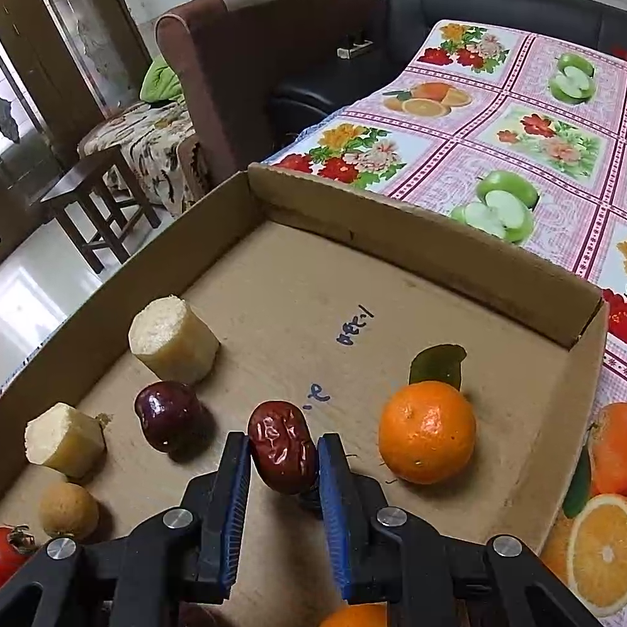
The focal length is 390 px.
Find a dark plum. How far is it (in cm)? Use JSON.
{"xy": [170, 417], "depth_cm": 14.4}
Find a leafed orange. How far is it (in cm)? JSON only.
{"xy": [428, 431], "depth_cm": 11.0}
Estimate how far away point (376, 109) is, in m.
0.295
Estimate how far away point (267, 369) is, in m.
0.171
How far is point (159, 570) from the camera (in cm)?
6.2
